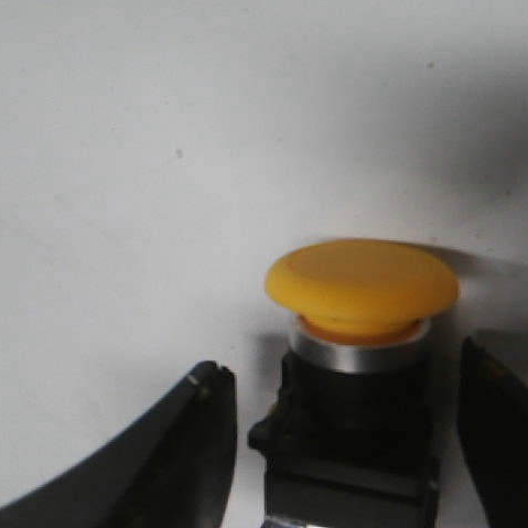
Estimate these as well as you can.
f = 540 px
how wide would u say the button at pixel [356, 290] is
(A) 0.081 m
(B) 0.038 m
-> (B) 0.038 m
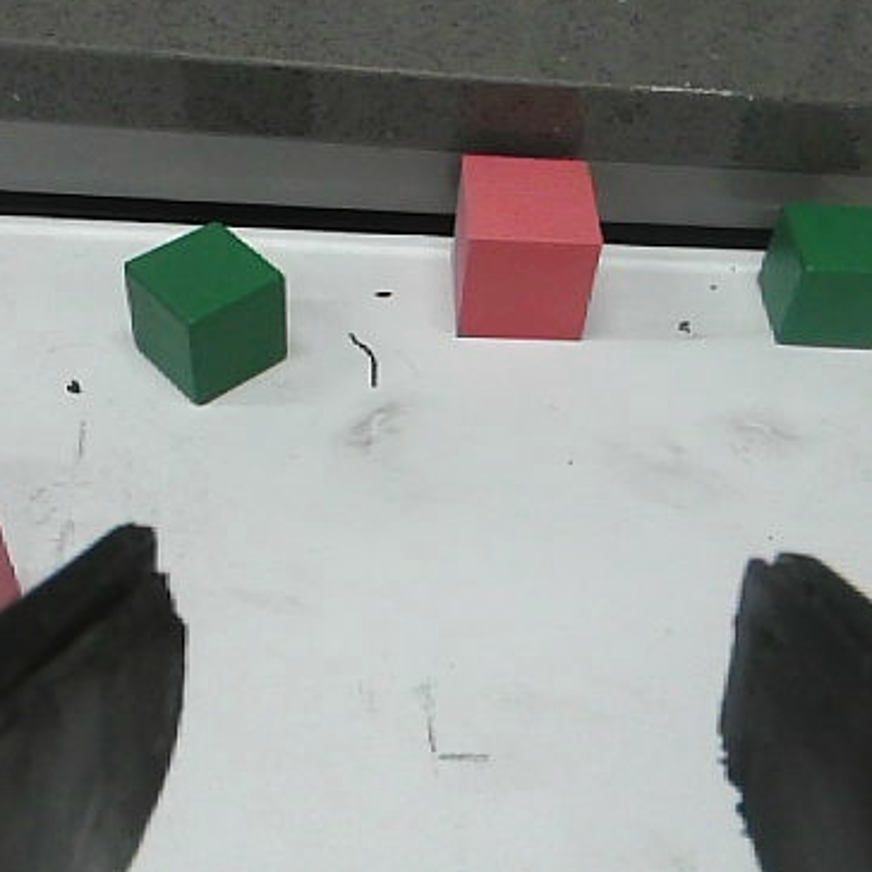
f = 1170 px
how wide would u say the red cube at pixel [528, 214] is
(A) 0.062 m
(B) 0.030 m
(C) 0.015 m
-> (A) 0.062 m
